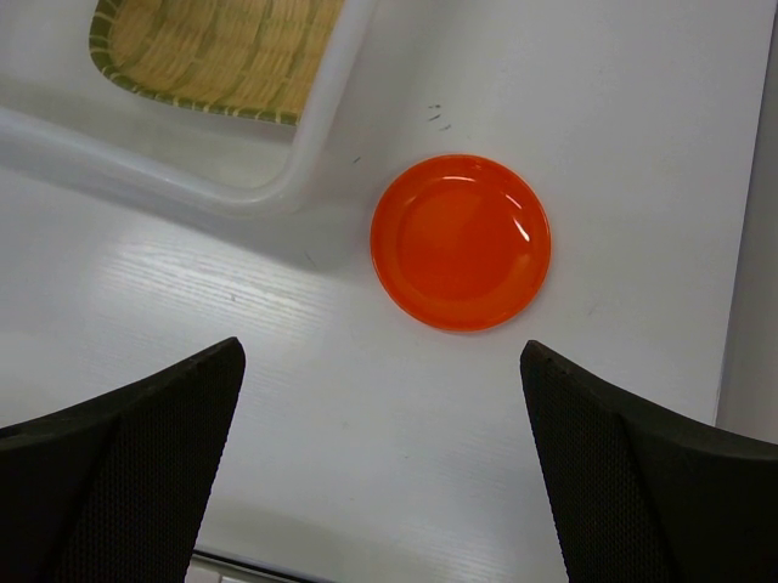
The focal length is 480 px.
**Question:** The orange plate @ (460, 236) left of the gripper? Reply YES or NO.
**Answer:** NO

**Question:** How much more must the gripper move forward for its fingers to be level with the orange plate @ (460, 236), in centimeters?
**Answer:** 21.5

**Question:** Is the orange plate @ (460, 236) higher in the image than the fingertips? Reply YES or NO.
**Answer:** YES

